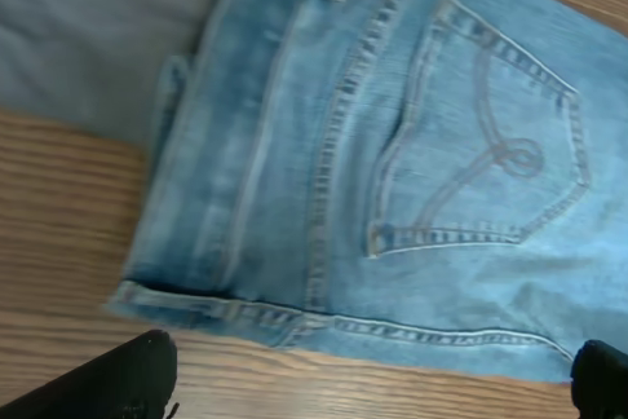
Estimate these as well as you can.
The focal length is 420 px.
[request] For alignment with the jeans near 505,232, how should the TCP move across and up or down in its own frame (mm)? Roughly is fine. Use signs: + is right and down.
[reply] 89, 73
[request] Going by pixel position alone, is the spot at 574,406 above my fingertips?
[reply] no
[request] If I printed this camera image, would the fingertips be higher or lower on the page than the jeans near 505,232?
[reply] lower
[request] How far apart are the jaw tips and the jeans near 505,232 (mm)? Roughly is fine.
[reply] 218
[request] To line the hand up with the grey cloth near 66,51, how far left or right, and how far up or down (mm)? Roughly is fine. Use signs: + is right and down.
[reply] -151, -51
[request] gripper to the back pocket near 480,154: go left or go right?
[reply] right
